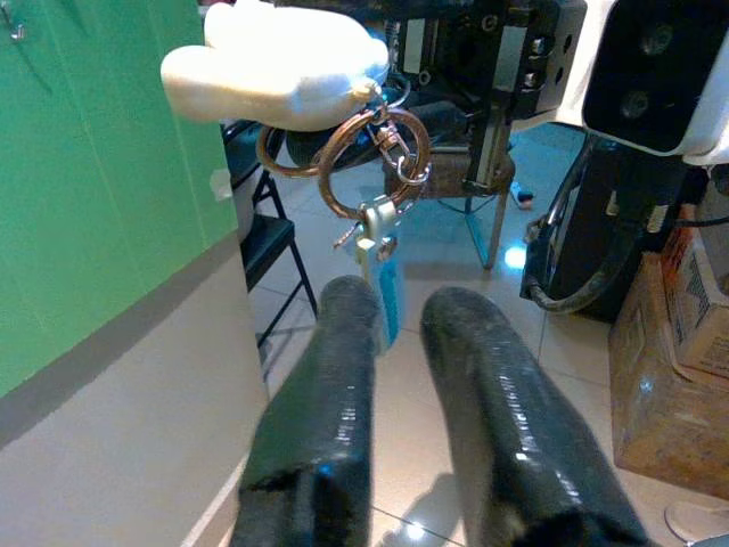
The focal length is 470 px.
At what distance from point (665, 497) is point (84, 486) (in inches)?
40.41

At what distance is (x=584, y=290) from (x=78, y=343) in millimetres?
533

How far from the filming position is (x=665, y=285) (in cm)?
95.6

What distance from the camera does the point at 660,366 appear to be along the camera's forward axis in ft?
2.789

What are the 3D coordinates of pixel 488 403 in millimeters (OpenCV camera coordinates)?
(17, 19, 65)

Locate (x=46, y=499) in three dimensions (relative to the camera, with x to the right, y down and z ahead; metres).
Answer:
(-0.371, 0.264, 0.531)

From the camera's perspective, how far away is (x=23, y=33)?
38.2 centimetres

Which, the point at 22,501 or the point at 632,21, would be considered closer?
the point at 632,21

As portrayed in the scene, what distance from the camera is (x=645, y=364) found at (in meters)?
0.926

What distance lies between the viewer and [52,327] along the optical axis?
0.462 meters

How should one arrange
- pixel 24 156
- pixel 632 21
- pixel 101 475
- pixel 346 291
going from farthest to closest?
pixel 101 475 > pixel 24 156 > pixel 632 21 > pixel 346 291

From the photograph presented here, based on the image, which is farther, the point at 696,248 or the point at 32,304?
the point at 696,248

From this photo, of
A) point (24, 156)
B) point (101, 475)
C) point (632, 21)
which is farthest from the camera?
point (101, 475)

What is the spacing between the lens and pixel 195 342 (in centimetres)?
71.9

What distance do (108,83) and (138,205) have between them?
0.132 meters

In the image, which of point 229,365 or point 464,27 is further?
point 229,365

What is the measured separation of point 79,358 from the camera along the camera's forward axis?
20.59 inches

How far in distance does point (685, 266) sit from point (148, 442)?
3.195 ft

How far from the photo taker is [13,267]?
413mm

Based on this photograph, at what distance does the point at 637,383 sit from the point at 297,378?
1068 millimetres

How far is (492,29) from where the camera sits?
0.473 feet

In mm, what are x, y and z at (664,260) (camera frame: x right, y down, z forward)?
(654, -23, 1009)
